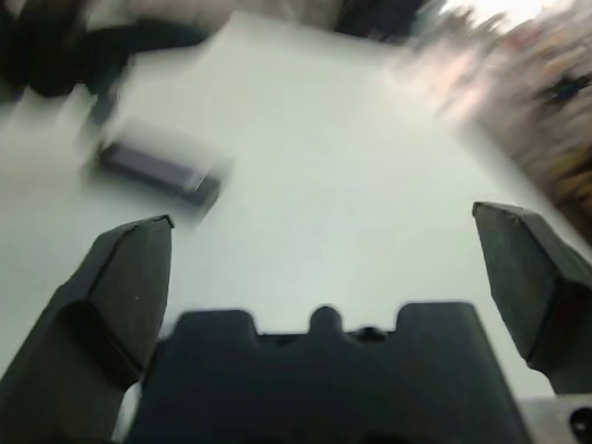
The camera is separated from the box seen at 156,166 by 342 millimetres.
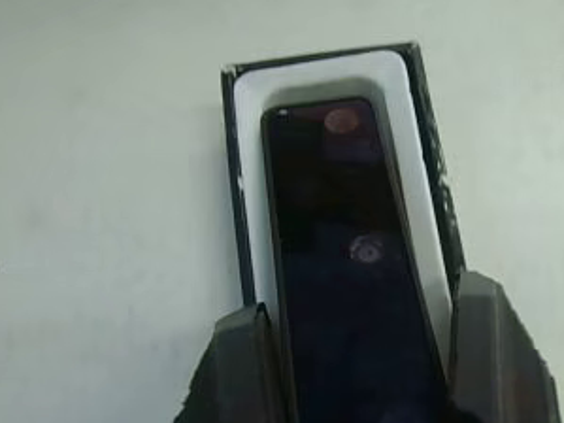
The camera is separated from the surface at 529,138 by 154 millimetres.
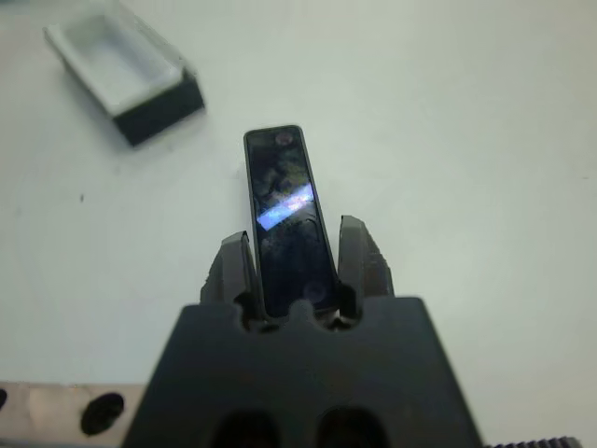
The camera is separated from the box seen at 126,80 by 166 millimetres.
